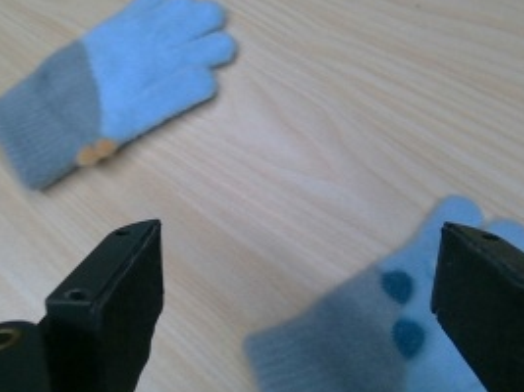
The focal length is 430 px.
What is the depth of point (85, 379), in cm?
6.8
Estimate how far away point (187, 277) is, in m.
0.188
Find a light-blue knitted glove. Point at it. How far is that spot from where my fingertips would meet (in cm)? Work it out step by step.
Where the fingertips would meet: pixel (290, 240), depth ≈ 11.2 cm
Light-blue knitted glove: pixel (128, 77), depth ≈ 21.8 cm
Ahead = object depth − fingertip depth = 21.8 − 11.2 = 10.6 cm
Right of the fingertips ≈ -7.4 cm
Down from the fingertips ≈ -7.7 cm
Total distance = √(ahead² + right² + down²) = √(10.6² + (-7.4)² + (-7.7)²) = 15.0 cm
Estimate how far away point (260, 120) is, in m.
0.213
